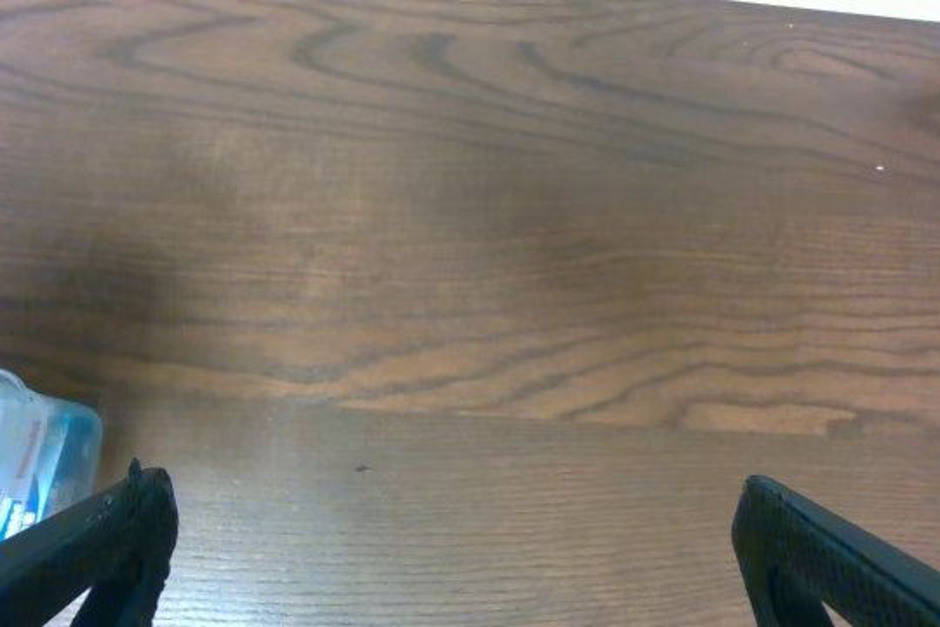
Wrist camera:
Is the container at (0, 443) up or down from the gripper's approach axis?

down

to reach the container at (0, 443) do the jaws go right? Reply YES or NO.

NO

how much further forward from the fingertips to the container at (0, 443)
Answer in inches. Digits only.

5.9

